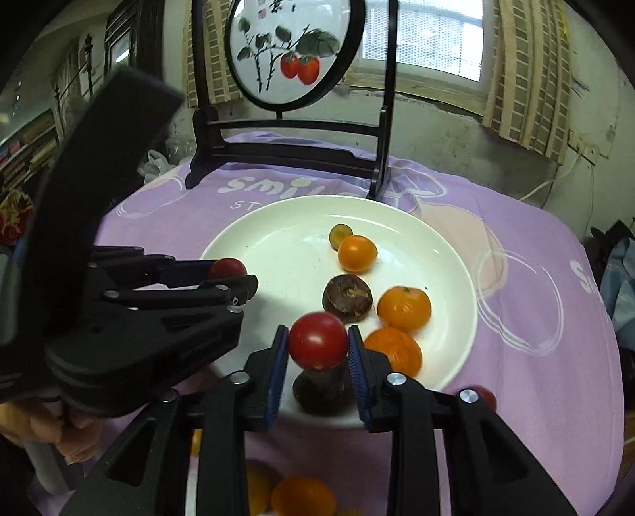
Input: Find a dark brown fruit. Give the pixel, then the depth in cm.
Output: (324,391), 12.9 cm
Input: From where this photo was taken, how far away is point (307,434), in cm?
Output: 14.2
